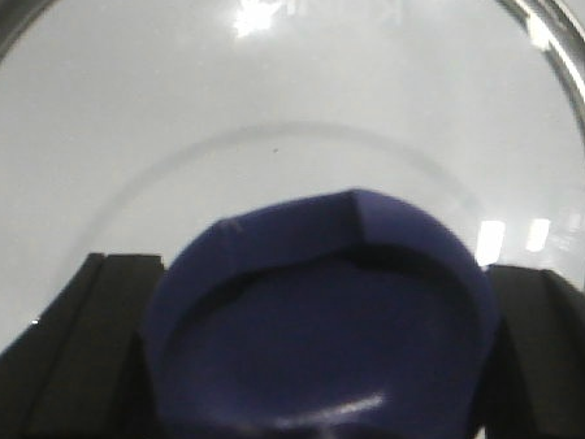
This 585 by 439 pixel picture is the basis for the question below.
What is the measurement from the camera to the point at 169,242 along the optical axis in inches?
9.12

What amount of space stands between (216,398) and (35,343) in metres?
0.03

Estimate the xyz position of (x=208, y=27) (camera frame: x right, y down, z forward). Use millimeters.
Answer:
(-30, -67, 220)

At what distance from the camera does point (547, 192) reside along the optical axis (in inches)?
9.13

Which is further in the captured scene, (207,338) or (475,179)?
(475,179)

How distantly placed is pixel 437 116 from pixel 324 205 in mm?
151

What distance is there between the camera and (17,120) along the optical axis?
224mm

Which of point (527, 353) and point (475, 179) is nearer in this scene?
point (527, 353)

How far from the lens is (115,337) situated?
0.300 ft

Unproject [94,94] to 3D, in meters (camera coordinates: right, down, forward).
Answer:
(-0.069, -0.044, 0.223)

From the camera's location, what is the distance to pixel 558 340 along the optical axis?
9.3 centimetres

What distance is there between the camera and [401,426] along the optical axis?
0.300 feet

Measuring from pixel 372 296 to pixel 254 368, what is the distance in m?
0.02

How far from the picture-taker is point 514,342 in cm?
9.3

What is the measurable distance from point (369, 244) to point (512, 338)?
27mm

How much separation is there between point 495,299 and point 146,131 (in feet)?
0.52

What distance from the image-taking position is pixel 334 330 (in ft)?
0.30

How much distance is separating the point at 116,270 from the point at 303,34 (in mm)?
142

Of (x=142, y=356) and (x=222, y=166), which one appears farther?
(x=222, y=166)

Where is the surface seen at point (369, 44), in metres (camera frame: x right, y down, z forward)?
(0.028, -0.063, 0.223)

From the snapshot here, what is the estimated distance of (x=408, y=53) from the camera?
224 mm
